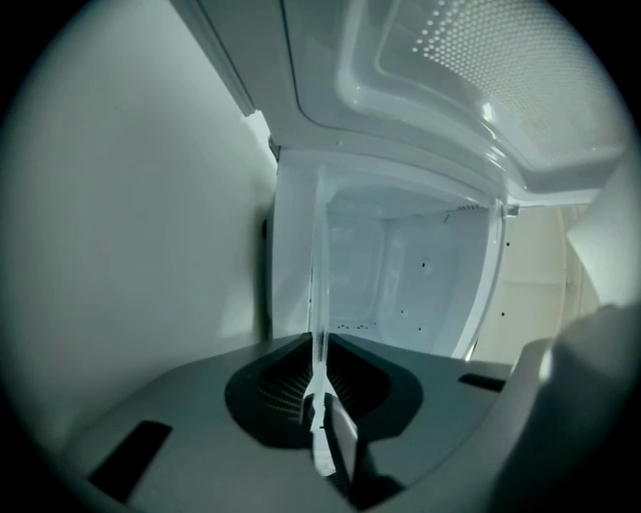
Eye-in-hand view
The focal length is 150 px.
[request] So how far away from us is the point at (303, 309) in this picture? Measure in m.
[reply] 0.107 meters
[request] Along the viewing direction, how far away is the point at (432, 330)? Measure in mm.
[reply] 185 millimeters
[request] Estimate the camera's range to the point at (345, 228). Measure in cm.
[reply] 35.9 centimeters
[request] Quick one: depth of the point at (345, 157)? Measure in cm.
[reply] 8.9 centimeters
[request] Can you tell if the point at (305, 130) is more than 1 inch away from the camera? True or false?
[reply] True
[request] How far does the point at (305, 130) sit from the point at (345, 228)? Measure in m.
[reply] 0.300 meters
